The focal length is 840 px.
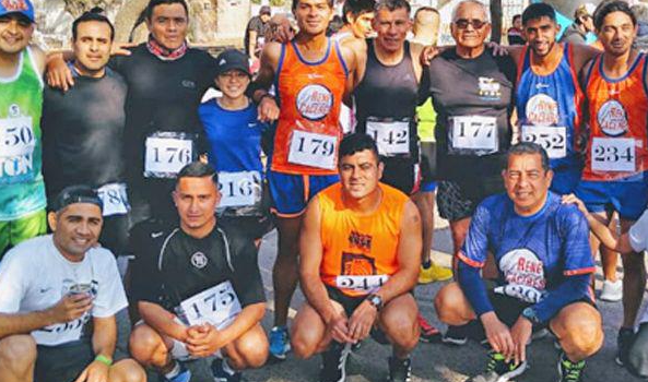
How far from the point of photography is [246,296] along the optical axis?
4.04 meters

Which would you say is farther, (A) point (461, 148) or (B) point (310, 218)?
(A) point (461, 148)

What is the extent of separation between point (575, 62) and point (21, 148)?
3066mm

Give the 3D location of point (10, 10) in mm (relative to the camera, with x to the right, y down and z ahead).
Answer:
(-1458, -841, 3828)

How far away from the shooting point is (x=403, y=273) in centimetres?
416

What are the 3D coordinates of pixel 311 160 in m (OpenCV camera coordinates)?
(-0.07, -0.17, 4.69)

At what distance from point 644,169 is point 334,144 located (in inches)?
66.9

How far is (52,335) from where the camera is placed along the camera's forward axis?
3695 mm

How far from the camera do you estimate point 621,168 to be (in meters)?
4.67

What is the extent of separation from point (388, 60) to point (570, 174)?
1.24 meters

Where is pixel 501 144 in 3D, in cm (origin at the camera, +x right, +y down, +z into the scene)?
(104, -27, 496)

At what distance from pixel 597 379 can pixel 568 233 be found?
824 millimetres

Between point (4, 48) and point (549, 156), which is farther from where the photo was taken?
point (549, 156)

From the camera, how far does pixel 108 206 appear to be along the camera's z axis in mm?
4284

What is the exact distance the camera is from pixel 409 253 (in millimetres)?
4173

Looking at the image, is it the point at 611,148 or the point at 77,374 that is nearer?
the point at 77,374

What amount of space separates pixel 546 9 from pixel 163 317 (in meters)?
2.67

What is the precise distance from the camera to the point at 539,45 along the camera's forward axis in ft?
15.5

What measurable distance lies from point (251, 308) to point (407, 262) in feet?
2.64

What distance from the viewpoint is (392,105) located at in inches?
190

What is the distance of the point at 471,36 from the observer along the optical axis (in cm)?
481
